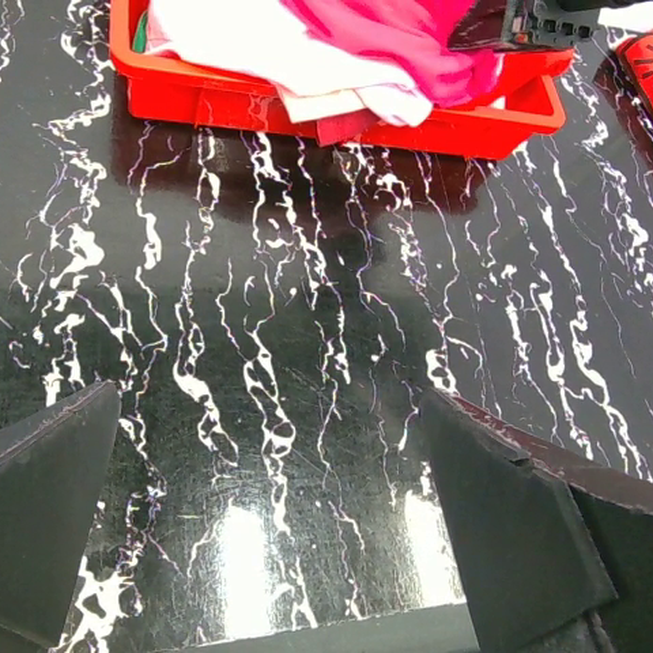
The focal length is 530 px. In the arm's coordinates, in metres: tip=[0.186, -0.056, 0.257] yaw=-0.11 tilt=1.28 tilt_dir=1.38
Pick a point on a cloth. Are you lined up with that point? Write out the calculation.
Cloth: pixel (402, 33)
Where the gripper would land if lowered vertically: (178, 493)
Offset right in the image: about 0.137 m
Offset up in the image: about 0.351 m
Image right, in the arm's axes = (cos(yaw), sin(yaw)) = (cos(-0.11), sin(-0.11)) = (0.994, -0.110)
Image up, in the arm's axes = (-sin(yaw), cos(yaw)) = (0.110, 0.994)
Move = offset right * image right + offset up * image up = 0.137 * (0.994, -0.110) + 0.351 * (0.110, 0.994) = (0.175, 0.334) m
Target = tip + move = (0.186, -0.056) + (0.175, 0.334) = (0.361, 0.278) m
Length of the move = sqrt(0.175^2 + 0.334^2) = 0.377 m
Lined up (within 0.02 m)? 0.377 >= 0.02, so no
